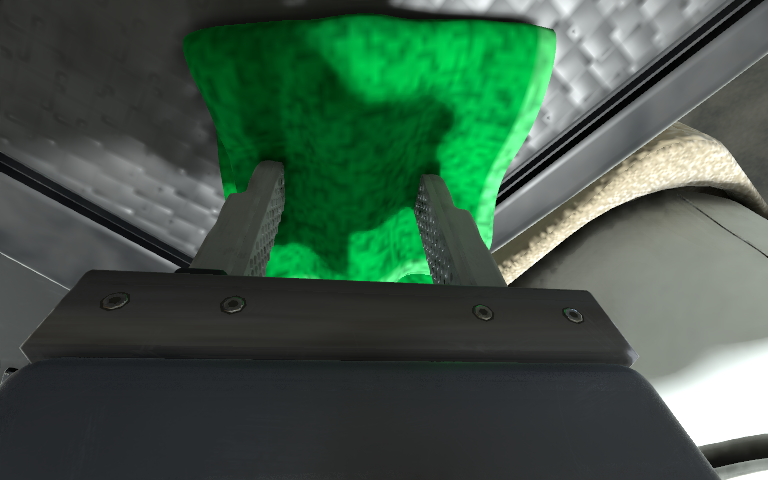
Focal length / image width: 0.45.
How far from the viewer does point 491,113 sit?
5.43 inches

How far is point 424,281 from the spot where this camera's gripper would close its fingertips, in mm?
74

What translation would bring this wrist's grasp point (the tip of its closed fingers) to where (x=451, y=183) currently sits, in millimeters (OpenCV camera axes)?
(45, -2, 2)

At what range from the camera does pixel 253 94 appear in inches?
4.94

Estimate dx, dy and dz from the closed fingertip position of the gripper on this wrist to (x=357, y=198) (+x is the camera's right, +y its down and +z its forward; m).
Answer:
(0.004, 0.007, -0.017)

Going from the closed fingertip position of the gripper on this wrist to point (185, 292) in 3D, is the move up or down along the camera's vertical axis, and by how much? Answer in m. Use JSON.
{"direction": "down", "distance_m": 0.034}

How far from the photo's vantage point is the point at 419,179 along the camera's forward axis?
162 millimetres

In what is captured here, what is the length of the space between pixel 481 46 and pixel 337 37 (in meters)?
0.051

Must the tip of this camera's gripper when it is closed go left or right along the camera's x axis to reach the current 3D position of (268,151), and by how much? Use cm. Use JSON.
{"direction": "left", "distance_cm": 3.4}

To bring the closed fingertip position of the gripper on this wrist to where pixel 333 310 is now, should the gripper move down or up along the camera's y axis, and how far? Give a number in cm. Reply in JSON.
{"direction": "down", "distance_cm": 3.7}

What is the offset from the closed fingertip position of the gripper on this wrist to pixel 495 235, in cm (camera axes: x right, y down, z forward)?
(7.6, 2.1, 3.6)

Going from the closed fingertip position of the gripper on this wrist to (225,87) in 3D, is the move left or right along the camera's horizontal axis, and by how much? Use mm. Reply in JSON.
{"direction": "left", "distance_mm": 40}

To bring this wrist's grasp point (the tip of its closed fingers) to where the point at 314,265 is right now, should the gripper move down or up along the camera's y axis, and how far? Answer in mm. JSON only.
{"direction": "down", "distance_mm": 36}

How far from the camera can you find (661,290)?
1.025 ft

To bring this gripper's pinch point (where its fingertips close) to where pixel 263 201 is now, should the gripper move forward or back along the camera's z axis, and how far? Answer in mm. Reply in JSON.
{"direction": "back", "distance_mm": 37}

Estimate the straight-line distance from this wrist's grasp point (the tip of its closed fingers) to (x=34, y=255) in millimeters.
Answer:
168

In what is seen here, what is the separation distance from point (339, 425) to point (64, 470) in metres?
0.034

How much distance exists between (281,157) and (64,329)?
0.104 metres

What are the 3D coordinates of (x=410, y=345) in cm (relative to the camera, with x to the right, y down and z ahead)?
(0.5, 2.0, 6.7)

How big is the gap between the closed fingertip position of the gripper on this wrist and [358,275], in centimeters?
4.0
